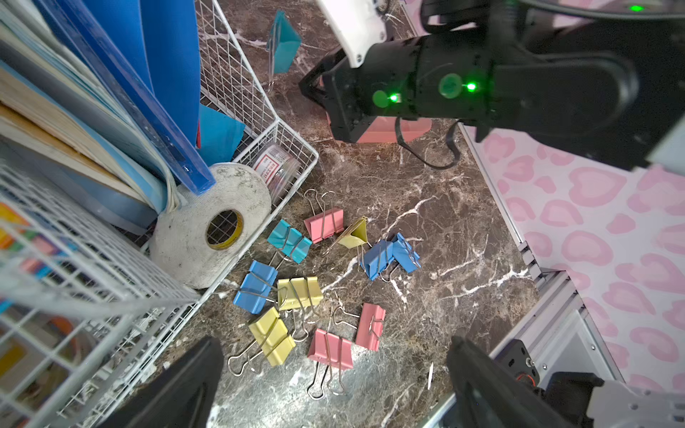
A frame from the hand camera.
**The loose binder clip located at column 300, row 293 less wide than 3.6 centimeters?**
no

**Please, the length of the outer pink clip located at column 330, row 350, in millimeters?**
55 millimeters

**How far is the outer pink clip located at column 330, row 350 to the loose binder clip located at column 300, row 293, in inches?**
2.9 inches

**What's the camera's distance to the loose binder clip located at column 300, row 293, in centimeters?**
29.6 centimeters

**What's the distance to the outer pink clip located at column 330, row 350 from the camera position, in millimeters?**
292 millimeters

